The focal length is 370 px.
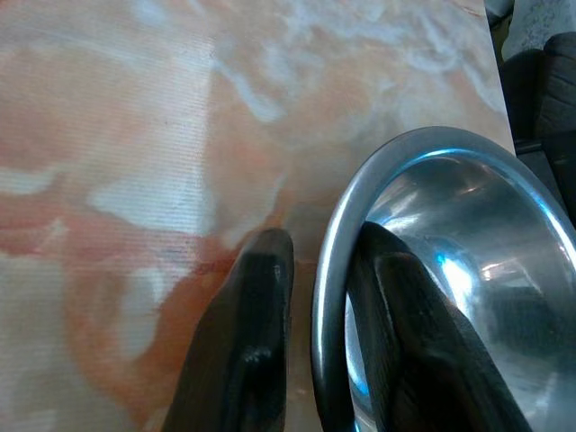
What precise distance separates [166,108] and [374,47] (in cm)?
11.0

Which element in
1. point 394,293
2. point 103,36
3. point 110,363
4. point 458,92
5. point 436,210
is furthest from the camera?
point 458,92

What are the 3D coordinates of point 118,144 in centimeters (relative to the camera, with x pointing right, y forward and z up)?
(-5.0, 10.7, 2.0)

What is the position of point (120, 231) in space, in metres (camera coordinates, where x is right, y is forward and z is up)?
(-0.046, 0.100, -0.005)

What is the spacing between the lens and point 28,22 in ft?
0.348

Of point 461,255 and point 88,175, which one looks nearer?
point 88,175

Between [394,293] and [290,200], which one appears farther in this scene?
[290,200]

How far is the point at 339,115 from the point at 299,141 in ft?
0.083

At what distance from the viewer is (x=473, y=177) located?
0.128 metres

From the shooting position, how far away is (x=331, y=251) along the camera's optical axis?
8.5cm

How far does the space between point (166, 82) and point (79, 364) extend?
0.087 meters

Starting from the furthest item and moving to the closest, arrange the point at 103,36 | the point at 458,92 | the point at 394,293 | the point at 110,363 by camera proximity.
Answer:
the point at 458,92 > the point at 103,36 > the point at 110,363 > the point at 394,293

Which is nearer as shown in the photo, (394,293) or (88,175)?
(394,293)

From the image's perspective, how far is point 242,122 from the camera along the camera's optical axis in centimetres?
12.9

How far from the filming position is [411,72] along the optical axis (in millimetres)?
183

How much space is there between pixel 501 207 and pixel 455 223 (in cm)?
1.7

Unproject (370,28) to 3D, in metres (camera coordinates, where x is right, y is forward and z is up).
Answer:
(0.040, 0.179, 0.091)

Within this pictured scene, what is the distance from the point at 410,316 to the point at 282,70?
0.371ft

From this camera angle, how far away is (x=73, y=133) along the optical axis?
0.103m

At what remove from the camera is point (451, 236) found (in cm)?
14.5

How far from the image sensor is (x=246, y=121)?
0.130 meters

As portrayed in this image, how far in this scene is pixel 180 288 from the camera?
103 millimetres

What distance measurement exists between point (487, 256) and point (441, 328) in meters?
0.101
